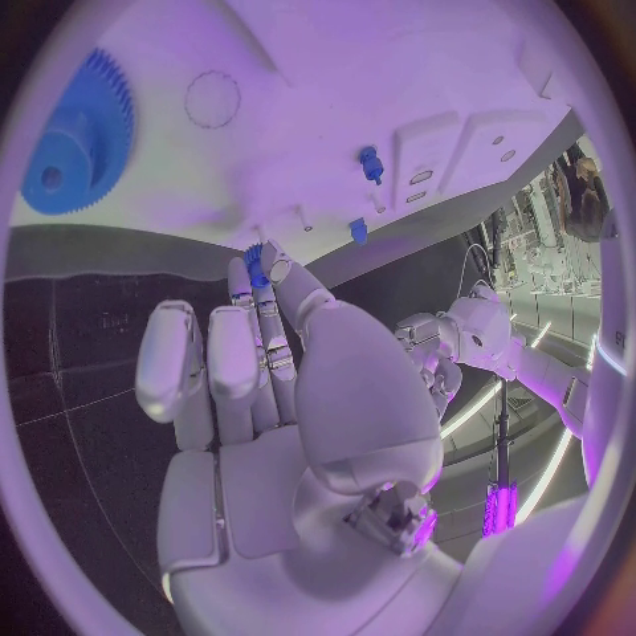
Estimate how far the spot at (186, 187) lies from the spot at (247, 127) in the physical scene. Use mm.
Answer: About 46 mm, straight-line.
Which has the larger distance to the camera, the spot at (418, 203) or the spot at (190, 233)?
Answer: My answer is the spot at (418, 203).
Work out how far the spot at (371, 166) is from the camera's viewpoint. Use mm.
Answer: Roughly 102 mm from the viewpoint.
